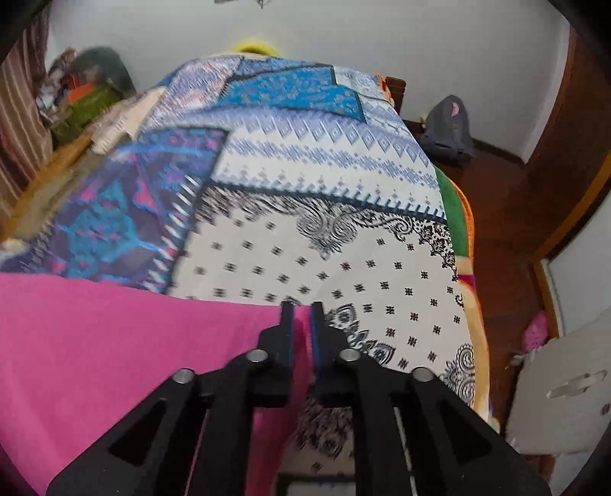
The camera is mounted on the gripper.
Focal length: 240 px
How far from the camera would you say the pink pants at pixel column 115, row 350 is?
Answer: 0.114 m
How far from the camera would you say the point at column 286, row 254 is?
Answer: 0.175 m
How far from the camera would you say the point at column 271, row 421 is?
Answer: 0.094 m
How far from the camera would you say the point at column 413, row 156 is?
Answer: 0.226 m
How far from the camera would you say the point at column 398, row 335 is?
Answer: 0.143 m
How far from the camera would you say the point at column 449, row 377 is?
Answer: 0.122 m
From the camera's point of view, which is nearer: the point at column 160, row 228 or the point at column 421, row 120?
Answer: the point at column 160, row 228
